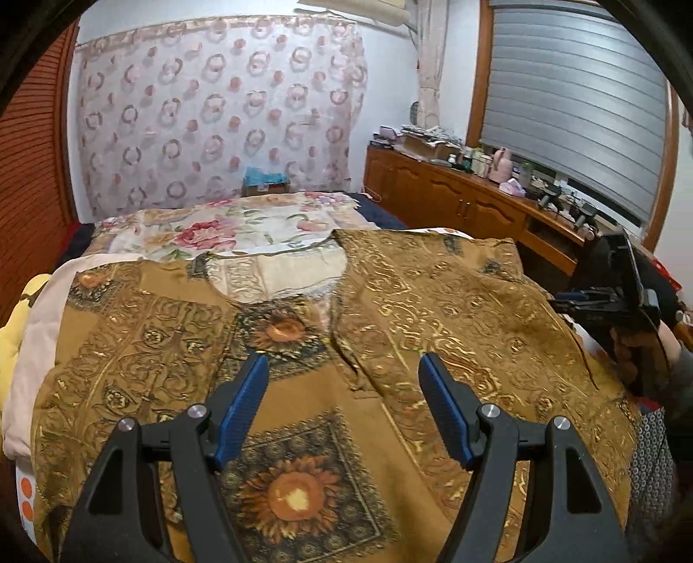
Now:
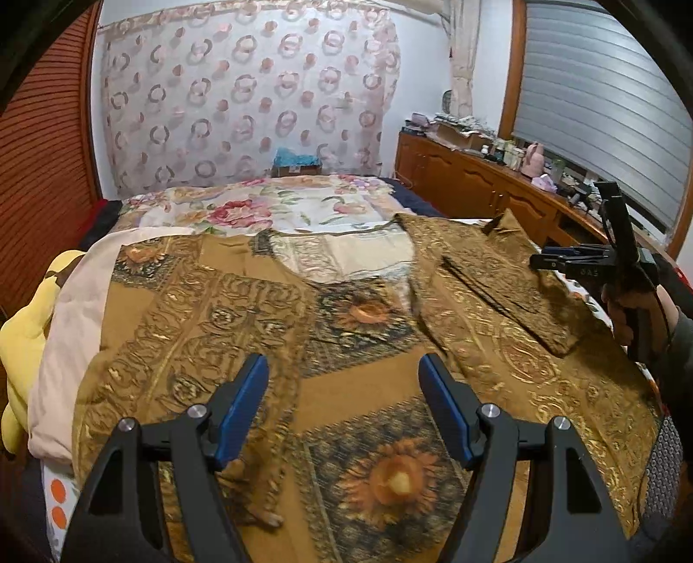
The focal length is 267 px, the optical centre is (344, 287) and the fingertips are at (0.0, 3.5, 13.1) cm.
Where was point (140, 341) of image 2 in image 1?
[83, 358]
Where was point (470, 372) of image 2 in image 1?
[386, 390]
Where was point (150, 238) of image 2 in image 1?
[100, 265]
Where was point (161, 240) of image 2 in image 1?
[109, 266]
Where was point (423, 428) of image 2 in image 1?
[326, 447]
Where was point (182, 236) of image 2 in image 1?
[127, 263]
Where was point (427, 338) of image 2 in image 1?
[338, 355]
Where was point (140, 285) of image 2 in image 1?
[88, 308]
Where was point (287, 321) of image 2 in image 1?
[207, 340]
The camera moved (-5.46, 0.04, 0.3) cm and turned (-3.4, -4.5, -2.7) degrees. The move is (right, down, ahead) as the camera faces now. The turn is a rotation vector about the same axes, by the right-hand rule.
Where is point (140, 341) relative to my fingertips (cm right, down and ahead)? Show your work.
In image 1: (83, 358)
Lens distortion: too large to triangulate
Depth by eye ≈ 14.4 cm
Right of the camera ≈ -14.2 cm
Down from the camera ≈ 3.8 cm
From the fingertips = (right, down, depth) - fingertips = (-14.2, 3.8, 14.4) - (0.0, 3.5, 13.1) = (-14.2, 0.3, 1.3) cm
Would the fingertips close on that exact spot? no
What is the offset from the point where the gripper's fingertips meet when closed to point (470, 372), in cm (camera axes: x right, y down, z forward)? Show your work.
In image 1: (386, 390)
Lens distortion: too large to triangulate
Depth by eye ≈ 17.9 cm
Right of the camera ≈ 9.6 cm
Down from the camera ≈ 6.4 cm
From the fingertips = (right, down, depth) - fingertips = (9.6, 6.4, 17.9) - (0.0, 3.5, 13.1) = (9.6, 2.9, 4.8) cm
Would the fingertips close on that exact spot? no
